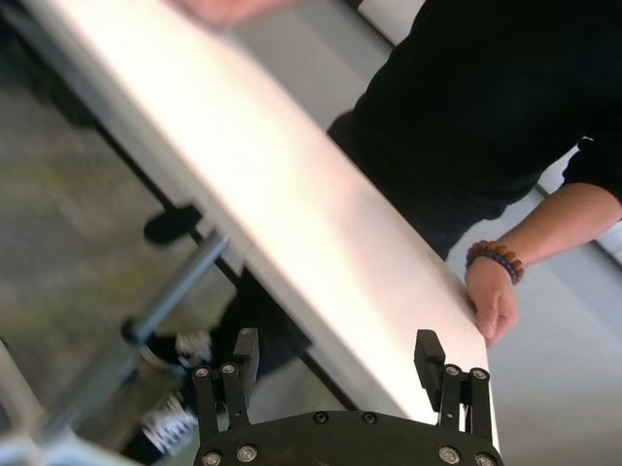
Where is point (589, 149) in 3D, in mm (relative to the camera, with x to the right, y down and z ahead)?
(401, -123, 547)

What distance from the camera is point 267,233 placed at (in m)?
0.256

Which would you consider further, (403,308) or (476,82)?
(476,82)

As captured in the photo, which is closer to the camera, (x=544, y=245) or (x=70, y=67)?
(x=544, y=245)

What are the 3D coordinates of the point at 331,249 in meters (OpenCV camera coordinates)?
(0.017, 0.011, 0.313)

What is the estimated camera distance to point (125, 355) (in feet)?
1.861

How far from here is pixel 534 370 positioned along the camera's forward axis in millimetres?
1202

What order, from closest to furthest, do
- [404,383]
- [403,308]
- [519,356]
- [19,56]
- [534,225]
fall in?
[404,383]
[403,308]
[534,225]
[519,356]
[19,56]

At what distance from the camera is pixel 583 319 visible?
1121 millimetres

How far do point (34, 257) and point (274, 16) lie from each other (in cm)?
101.4

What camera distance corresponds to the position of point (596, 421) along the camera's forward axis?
116.8 cm

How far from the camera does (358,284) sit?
0.984 ft

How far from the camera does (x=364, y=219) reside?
1.447 feet

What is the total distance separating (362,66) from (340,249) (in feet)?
3.316

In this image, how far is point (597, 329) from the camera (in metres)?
1.113

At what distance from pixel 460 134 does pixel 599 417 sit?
1.121m

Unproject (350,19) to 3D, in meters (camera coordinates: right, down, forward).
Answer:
(0.120, -0.656, 1.159)

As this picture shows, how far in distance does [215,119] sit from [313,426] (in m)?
0.284

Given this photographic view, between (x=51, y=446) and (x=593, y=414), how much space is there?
142.5cm

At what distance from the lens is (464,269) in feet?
4.039

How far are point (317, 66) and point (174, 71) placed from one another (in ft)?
3.214

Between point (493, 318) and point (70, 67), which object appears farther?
point (70, 67)

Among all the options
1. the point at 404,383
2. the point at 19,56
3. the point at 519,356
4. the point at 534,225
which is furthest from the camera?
the point at 19,56
